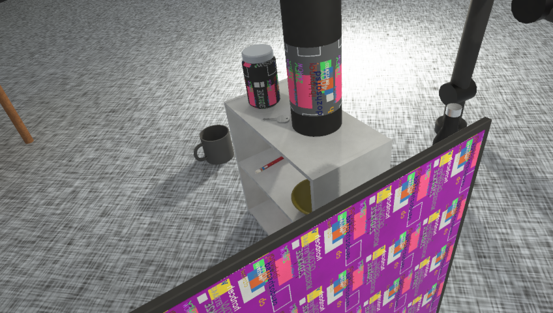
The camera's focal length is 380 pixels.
camera to the key at (278, 119) distance pls
68.3 cm
how much behind the jar at (261, 75) is the mug at (215, 148)
40.2 cm
From this vantage point, how far off is the spot at (473, 89)?
102.0 cm
